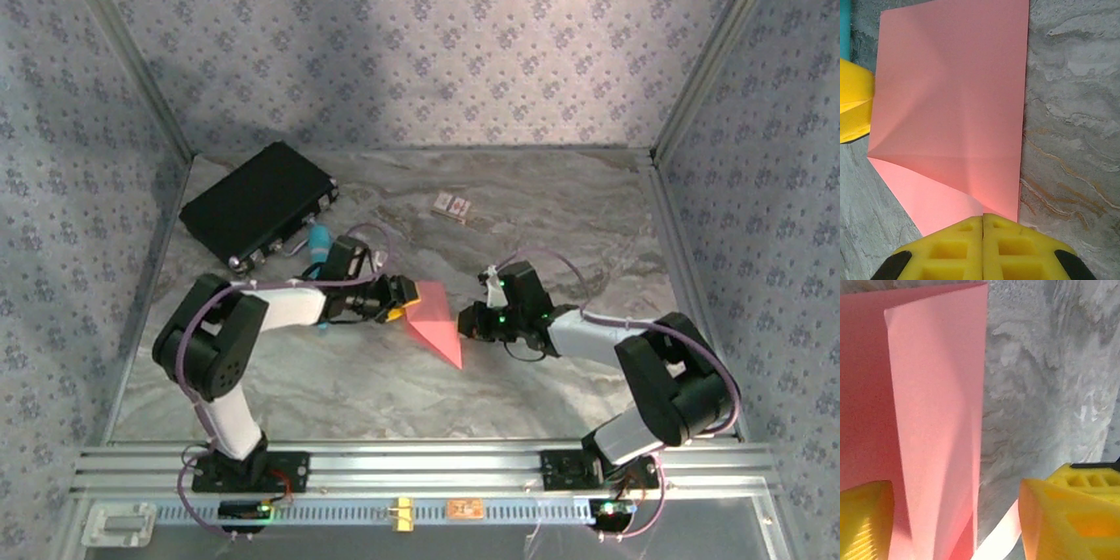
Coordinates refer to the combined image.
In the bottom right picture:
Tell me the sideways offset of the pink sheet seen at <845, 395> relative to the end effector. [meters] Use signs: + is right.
-0.030
